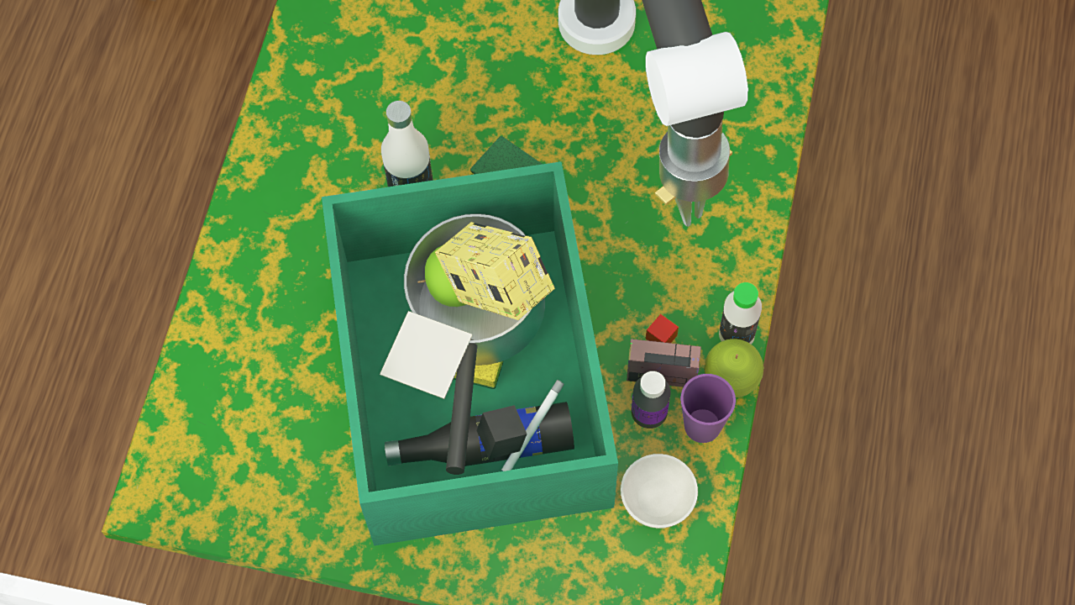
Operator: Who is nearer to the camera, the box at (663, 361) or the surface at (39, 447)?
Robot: box at (663, 361)
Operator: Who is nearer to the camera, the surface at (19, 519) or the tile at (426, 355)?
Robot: tile at (426, 355)
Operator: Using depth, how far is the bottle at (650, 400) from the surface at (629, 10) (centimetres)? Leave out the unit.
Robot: 60
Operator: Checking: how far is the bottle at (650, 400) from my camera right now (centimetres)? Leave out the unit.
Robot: 216
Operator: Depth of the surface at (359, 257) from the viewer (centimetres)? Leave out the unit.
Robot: 232
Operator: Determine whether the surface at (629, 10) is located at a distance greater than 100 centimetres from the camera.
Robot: Yes
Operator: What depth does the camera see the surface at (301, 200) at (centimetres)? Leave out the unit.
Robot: 237
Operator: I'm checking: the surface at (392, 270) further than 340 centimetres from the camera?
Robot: No
